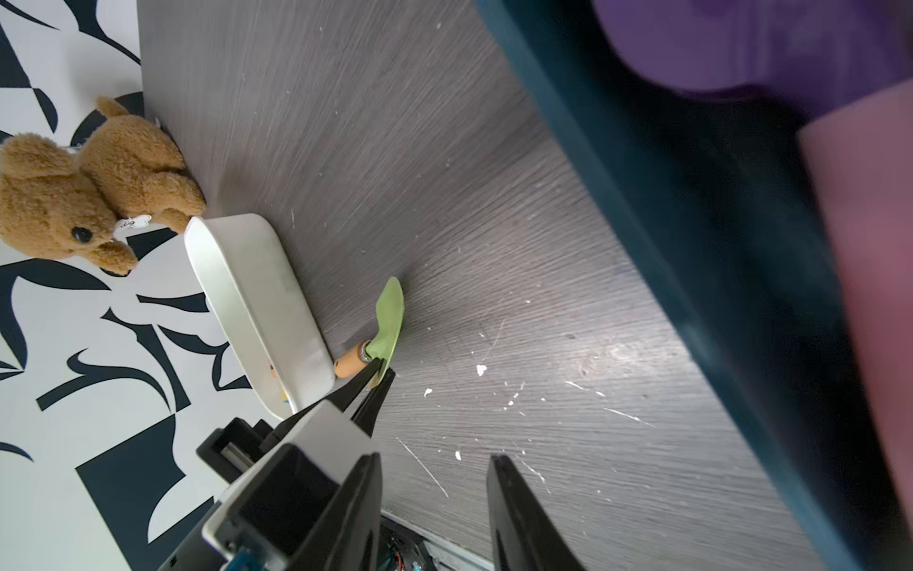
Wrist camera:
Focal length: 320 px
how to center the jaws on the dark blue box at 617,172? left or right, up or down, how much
right by 4.3 centimeters; up by 7.6 centimeters
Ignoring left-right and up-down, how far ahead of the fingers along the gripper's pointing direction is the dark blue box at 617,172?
2.0 centimeters
